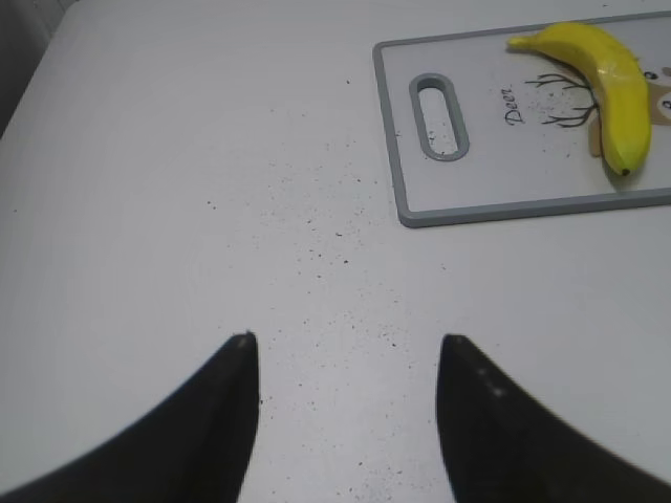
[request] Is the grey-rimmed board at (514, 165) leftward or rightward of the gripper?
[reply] Right.
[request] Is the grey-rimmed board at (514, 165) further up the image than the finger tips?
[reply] Yes.
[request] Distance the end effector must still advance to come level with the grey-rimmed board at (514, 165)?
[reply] ~12.2 inches.
